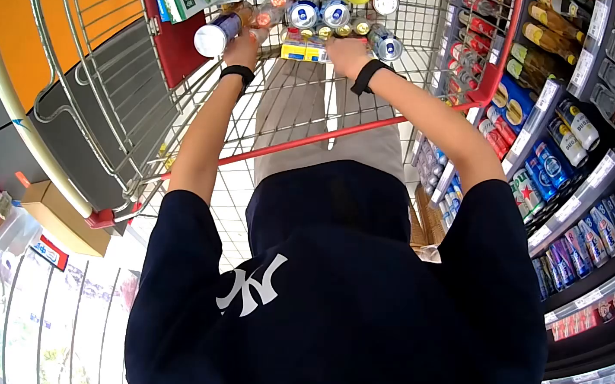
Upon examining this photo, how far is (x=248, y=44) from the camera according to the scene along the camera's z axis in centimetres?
48.6

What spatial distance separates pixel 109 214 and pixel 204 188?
258mm

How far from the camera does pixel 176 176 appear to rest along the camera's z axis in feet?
0.99

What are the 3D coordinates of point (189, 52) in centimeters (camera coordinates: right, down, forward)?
(-23.9, -26.8, 43.6)

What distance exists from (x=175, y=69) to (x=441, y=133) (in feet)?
1.58

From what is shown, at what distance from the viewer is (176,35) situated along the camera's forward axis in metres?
0.39

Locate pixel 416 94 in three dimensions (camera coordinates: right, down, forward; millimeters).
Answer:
(155, -138, 340)

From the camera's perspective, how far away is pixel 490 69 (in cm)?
38.2

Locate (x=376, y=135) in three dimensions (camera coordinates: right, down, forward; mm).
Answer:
(152, -123, 562)

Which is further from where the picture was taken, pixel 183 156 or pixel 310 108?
pixel 310 108

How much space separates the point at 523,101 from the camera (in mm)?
612

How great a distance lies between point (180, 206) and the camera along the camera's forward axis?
0.933 ft

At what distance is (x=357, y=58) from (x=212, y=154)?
282mm

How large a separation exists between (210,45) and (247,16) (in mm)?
196

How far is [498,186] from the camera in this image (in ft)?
0.82

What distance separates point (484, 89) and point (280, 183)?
0.46m

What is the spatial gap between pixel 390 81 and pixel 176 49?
1.289 feet

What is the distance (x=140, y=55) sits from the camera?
34.2 cm

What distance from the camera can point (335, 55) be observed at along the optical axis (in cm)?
44.3
